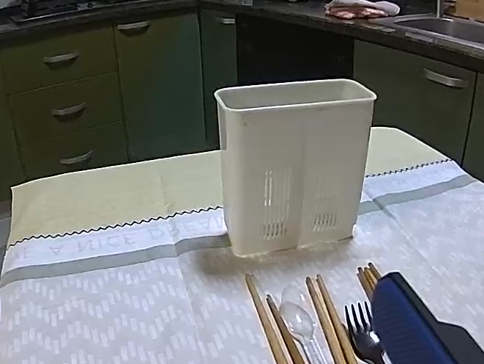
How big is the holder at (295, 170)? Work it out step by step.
True size ≈ 17.0 cm
Opposite edges: (294, 81), (307, 248)
Size in the image = √((307 − 294)² + (248 − 81)²) = 168 px
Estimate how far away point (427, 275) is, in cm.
38.8
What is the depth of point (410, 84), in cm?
106.4
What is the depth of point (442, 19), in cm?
126.4
